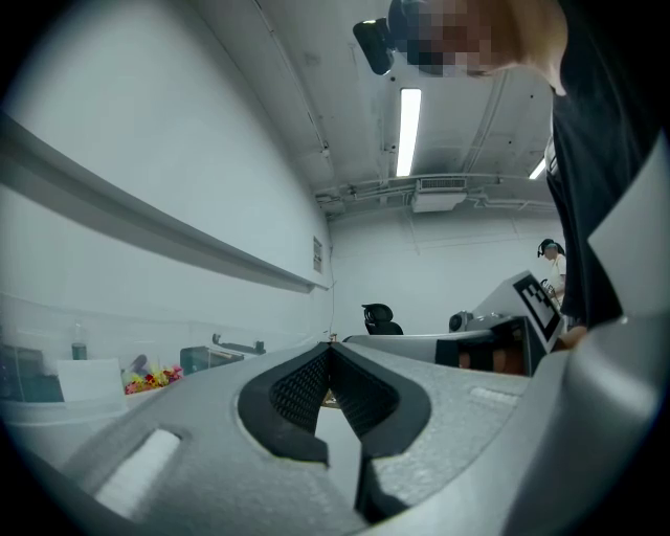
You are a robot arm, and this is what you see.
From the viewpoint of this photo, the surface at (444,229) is 9.1 ft away.
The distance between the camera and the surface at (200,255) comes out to 2.7 ft.
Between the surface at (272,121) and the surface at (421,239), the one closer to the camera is the surface at (272,121).
